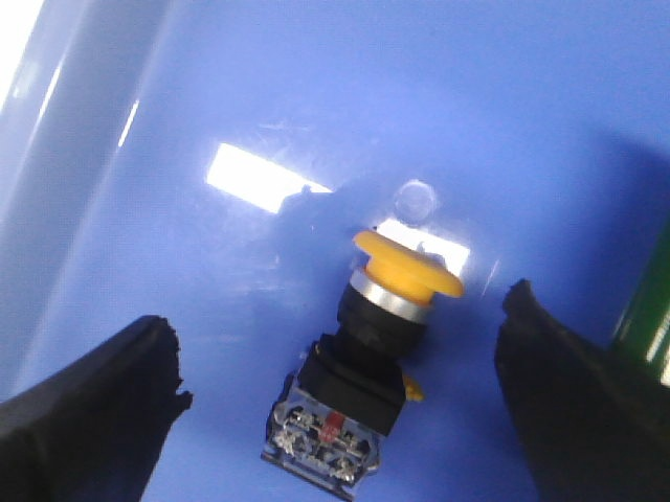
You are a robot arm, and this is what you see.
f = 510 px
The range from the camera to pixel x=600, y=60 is 186 millimeters.
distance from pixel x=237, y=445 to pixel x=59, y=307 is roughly 82 millimeters
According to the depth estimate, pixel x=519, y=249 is 187 millimeters from the camera.
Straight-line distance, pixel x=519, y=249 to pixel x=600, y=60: 74 millimeters.
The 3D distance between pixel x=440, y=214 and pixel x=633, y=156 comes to 72 millimeters.
